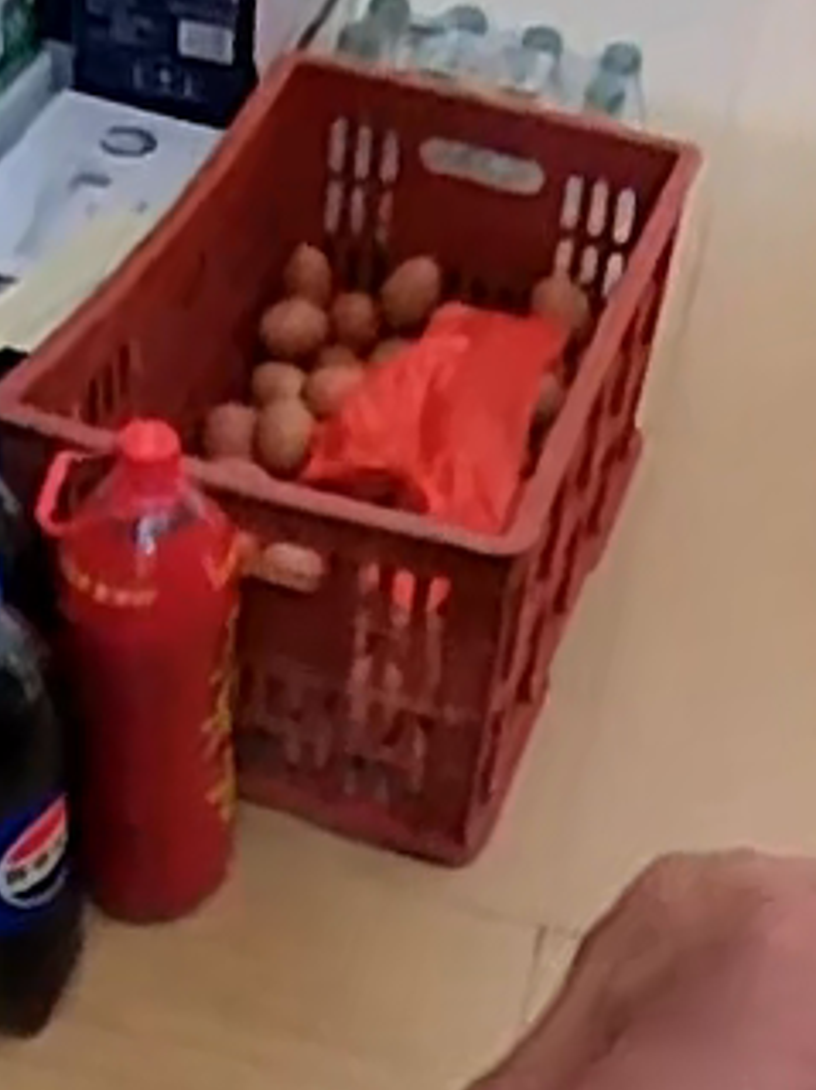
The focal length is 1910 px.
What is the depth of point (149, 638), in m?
0.97
